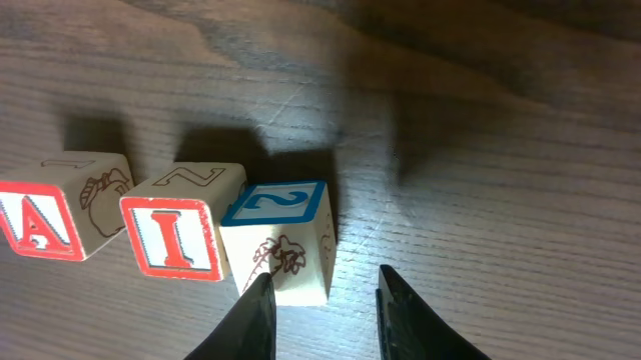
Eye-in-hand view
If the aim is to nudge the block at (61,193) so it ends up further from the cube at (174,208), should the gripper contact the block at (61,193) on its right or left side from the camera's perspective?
right
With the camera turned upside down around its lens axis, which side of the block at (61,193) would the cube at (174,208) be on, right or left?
left
